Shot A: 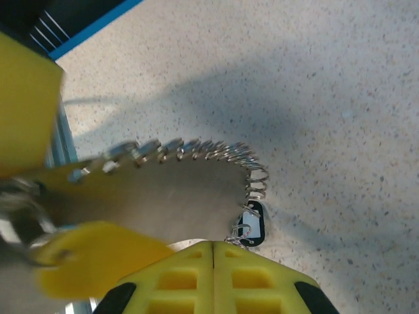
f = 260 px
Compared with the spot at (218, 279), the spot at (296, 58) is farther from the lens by 240 millimeters.
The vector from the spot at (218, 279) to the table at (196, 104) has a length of 275 millimeters.
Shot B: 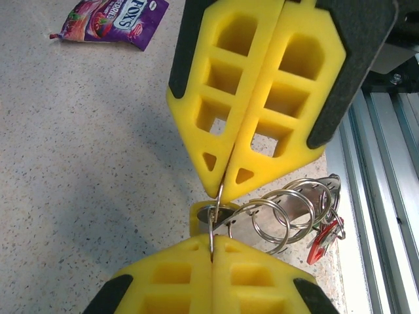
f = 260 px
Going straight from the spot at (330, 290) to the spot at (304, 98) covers 199 millimeters.
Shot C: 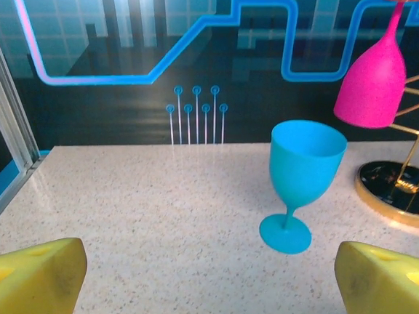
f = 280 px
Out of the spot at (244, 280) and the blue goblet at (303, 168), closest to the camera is the blue goblet at (303, 168).
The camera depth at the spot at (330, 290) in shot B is 207 millimeters.
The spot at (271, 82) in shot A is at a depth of 299 millimeters.
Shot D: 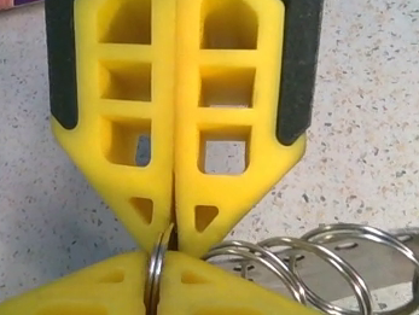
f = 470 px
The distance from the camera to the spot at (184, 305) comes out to 73 millimeters.
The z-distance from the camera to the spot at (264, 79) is 87 millimeters.
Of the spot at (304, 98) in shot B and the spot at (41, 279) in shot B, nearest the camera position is the spot at (304, 98) in shot B.
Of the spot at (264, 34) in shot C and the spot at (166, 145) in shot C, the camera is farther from the spot at (166, 145) in shot C.
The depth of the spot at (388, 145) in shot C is 632 millimeters.
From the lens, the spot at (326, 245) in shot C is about 405 millimeters away.
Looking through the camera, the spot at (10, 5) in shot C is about 475 millimeters away.
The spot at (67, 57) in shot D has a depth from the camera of 88 millimeters.
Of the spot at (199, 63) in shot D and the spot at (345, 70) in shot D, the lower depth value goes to the spot at (199, 63) in shot D.
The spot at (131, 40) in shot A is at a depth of 448 millimeters.
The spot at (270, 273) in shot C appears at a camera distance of 367 millimeters.
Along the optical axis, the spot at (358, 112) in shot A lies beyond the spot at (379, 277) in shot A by 65 millimeters.
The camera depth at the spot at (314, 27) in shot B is 63 millimeters.
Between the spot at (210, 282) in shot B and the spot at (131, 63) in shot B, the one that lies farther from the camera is the spot at (131, 63) in shot B.
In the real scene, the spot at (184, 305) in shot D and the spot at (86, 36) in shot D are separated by 51 millimeters, point to point.
